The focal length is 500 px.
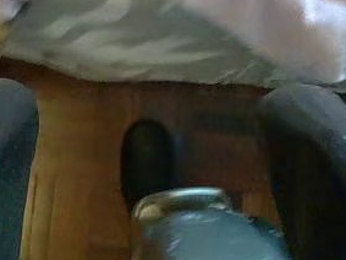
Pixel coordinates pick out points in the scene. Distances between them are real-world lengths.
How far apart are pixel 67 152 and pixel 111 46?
37.2 centimetres

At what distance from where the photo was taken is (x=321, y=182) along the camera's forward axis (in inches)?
3.11

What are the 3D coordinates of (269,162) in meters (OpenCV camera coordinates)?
(0.019, 0.006, 0.104)

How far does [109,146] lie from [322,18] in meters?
0.457

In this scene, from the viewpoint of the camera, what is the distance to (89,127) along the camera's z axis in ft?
2.218

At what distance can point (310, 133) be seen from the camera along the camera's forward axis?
0.276ft

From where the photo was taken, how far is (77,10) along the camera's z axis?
279 millimetres

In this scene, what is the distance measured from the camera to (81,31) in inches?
12.03

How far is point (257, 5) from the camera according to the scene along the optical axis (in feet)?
0.849

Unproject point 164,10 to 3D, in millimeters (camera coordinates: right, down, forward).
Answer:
(-6, -71, 286)

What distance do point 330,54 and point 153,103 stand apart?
42.4cm

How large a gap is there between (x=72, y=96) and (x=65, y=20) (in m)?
0.388

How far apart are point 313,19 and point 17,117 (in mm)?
216

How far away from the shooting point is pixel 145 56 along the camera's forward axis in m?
0.351

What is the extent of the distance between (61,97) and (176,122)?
0.164 m

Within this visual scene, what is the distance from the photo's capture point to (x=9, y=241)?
0.072 meters

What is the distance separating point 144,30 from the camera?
30.9 cm

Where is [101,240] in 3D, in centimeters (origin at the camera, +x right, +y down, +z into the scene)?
(-10.1, 15.3, 68.8)
